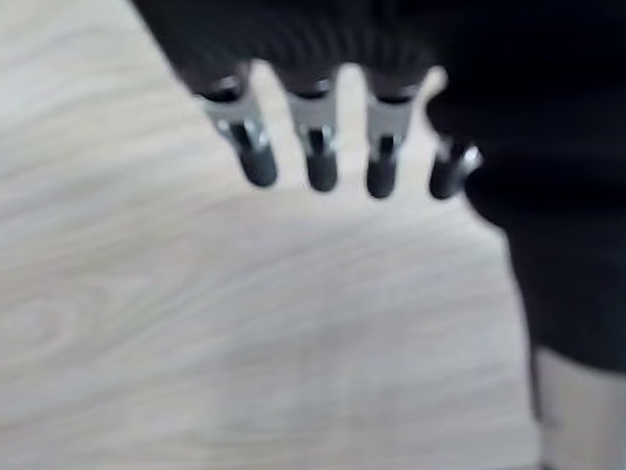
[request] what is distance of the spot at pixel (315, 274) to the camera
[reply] 0.224 meters
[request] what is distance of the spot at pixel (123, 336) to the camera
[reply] 0.279 meters
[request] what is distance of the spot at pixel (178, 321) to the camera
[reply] 0.262 meters
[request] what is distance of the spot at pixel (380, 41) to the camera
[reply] 0.063 meters
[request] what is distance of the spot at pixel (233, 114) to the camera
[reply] 0.113 meters
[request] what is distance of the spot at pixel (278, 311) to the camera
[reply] 0.240 meters
